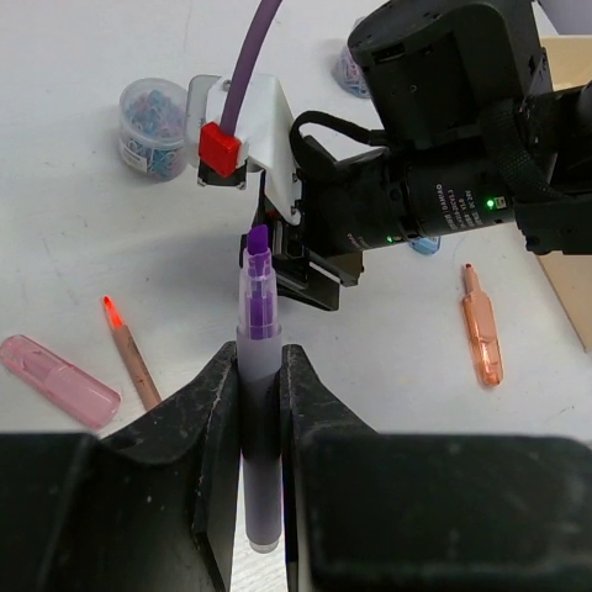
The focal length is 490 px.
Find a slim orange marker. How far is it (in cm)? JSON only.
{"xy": [479, 313], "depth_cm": 44.3}
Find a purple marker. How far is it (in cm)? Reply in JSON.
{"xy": [259, 344], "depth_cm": 11.4}
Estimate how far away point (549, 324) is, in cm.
48.2
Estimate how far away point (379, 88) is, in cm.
21.3
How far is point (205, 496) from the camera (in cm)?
7.3
